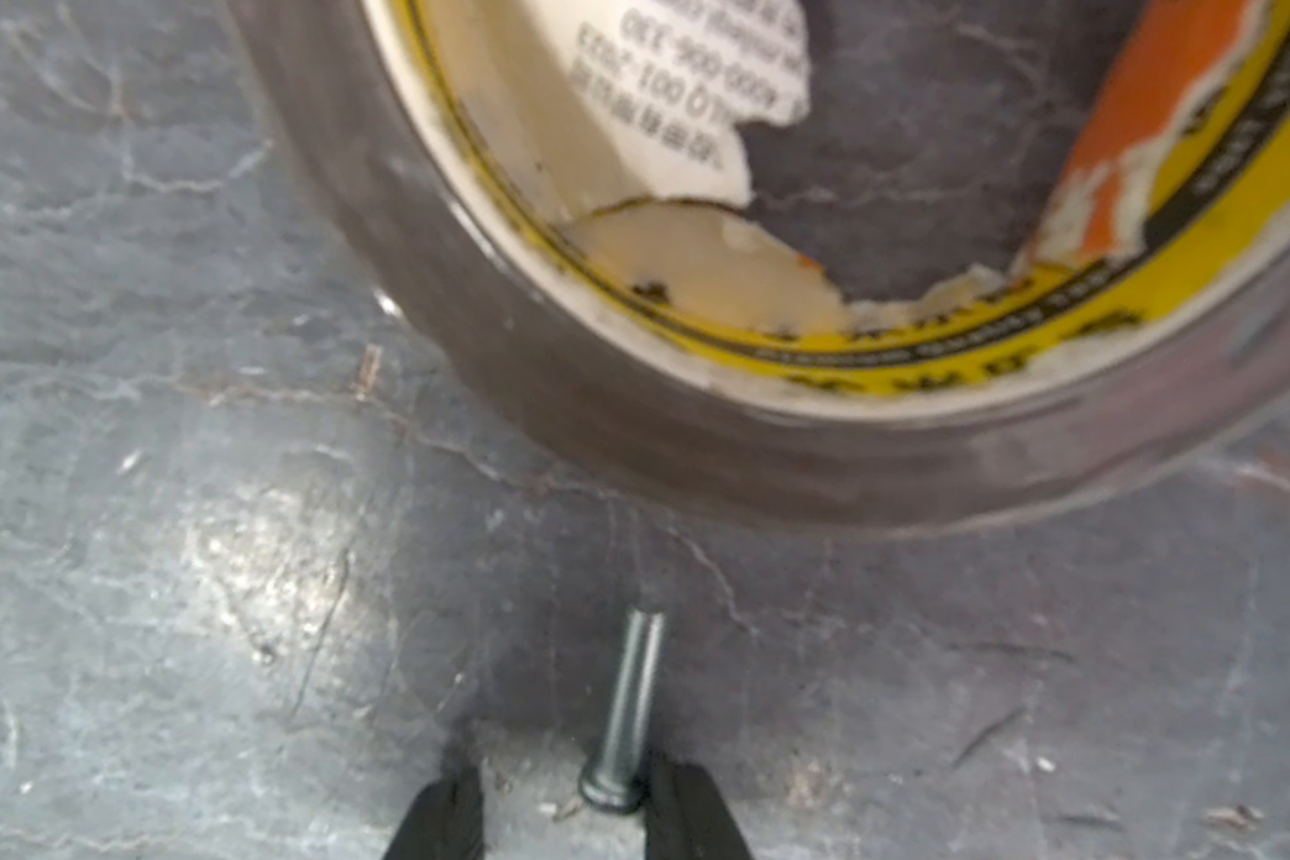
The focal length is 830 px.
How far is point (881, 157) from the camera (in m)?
0.080
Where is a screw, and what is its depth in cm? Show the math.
Position in the image: (611, 776)
Opposite edges: (606, 810), (655, 611)
Apparent size = sqrt((655 - 606)**2 + (810 - 611)**2) = 205 px
Actual size ~ 2.4 cm
Depth = focal length * actual size / apparent size = 830 * 2.4 / 205 = 9.7 cm
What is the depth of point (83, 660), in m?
0.095
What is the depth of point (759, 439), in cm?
6.7
